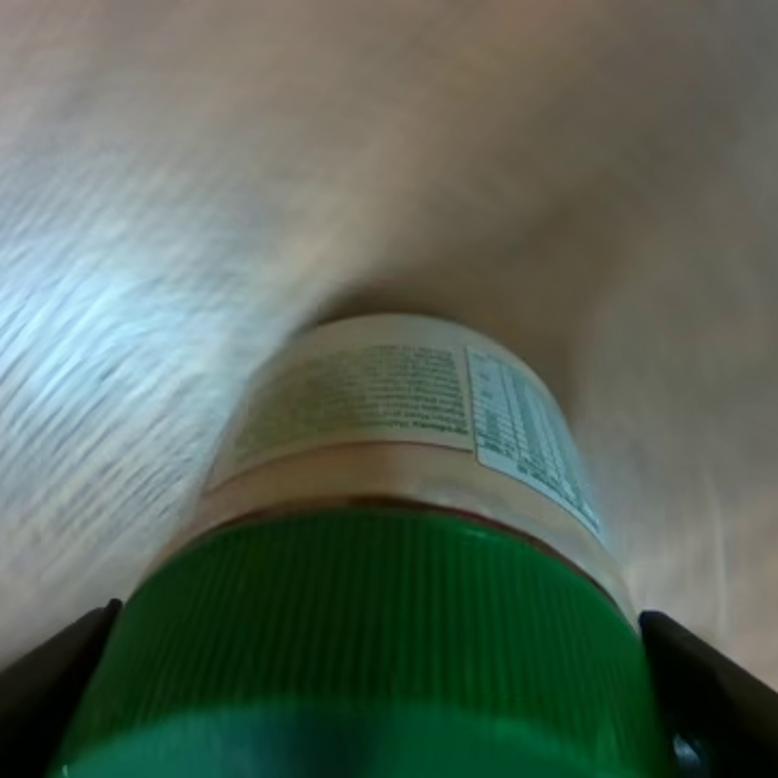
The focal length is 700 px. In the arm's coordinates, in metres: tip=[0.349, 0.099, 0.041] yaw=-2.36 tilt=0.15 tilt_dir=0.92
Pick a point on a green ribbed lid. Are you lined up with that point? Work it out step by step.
Green ribbed lid: pixel (355, 640)
Spot straight below the gripper: (418, 448)
Gap right in the picture: about 0.003 m
Gap up in the picture: about 0.028 m, after correcting for the viewing angle (in raw pixels, the point is below the landing spot)
Picture right, in the arm's axes = (cos(yaw), sin(yaw)) = (cos(-2.36), sin(-2.36)) = (-0.710, -0.704)
Picture up, in the arm's axes = (-sin(yaw), cos(yaw)) = (0.704, -0.710)
Move = gap right * picture right + gap up * picture up = 0.003 * (-0.710, -0.704) + 0.028 * (0.704, -0.710) = (0.018, -0.022) m
New position = tip + move = (0.349, 0.099) + (0.018, -0.022) = (0.367, 0.077) m
Length of the move = sqrt(0.018^2 + (-0.022)^2) = 0.028 m
Lined up (within 0.02 m)? 0.028 >= 0.02, so no
